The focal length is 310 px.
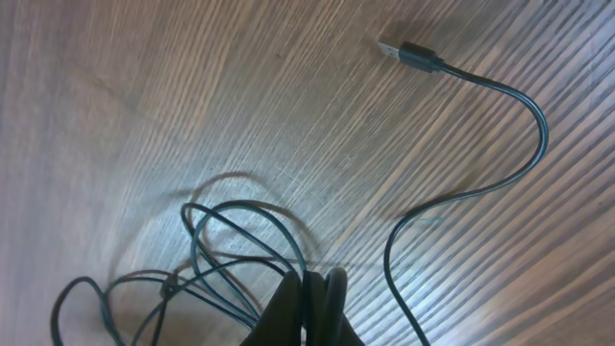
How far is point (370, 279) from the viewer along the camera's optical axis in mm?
221

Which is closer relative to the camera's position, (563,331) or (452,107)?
(452,107)

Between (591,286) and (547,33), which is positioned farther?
(591,286)

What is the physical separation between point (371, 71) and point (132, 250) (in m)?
0.24

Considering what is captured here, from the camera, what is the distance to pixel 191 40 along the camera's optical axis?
18.6cm

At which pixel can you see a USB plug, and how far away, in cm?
(404, 50), 15.9 cm

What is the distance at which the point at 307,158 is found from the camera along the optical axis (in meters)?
0.20

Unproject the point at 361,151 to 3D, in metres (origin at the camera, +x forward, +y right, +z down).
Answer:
(0.188, 0.035, -0.013)

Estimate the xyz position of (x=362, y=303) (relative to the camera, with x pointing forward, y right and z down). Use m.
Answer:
(0.230, 0.043, 0.097)

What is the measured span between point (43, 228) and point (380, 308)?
11.86 inches

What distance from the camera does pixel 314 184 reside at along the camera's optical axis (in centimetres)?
20.3

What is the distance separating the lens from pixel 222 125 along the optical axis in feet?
0.66

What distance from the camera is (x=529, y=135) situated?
0.539ft

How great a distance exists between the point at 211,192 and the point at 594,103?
227mm

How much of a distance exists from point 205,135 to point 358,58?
0.11 metres

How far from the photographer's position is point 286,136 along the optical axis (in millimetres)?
195

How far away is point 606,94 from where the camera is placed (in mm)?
151

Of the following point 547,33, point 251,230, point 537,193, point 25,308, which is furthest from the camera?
point 25,308
